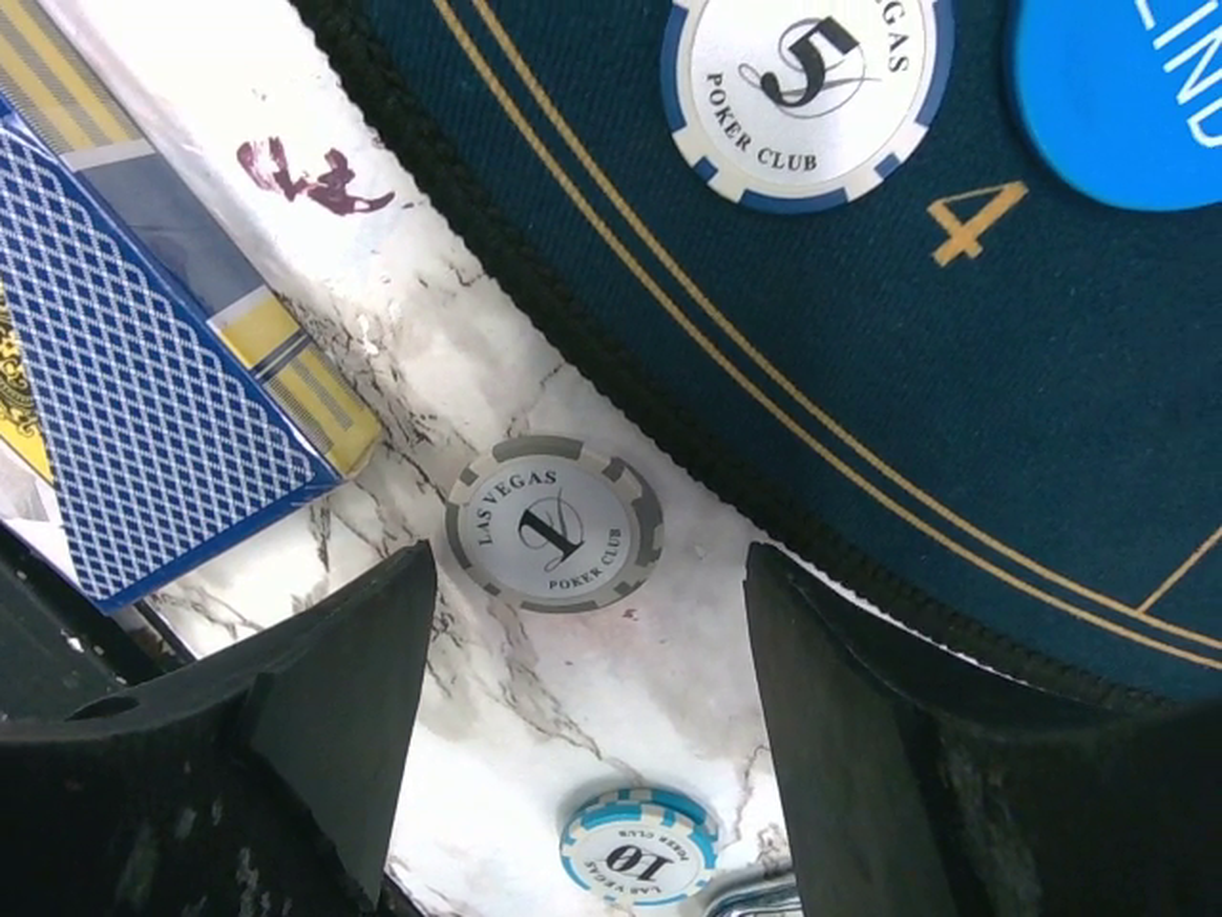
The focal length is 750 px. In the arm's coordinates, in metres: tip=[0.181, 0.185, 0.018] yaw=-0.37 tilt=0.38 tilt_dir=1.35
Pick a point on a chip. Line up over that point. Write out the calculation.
Chip: at (795, 100)
Where the gripper would land: (588, 559)
Offset right in the image ≈ 0.033 m
Offset up in the image ≈ 0.083 m
Image right, in the arm's axes = (cos(yaw), sin(yaw)) = (cos(-0.37), sin(-0.37)) = (0.932, -0.362)
Image up, in the arm's axes = (-sin(yaw), cos(yaw)) = (0.362, 0.932)
Move = offset right × image right + offset up × image up = 0.033 × (0.932, -0.362) + 0.083 × (0.362, 0.932) = (0.061, 0.065) m
Target = tip + move = (0.181, 0.185) + (0.061, 0.065) = (0.242, 0.250) m
Length of the move = √(0.061² + 0.065²) = 0.089 m
Lined up before moving (within 0.02 m)? 0.089 ≥ 0.02, so no
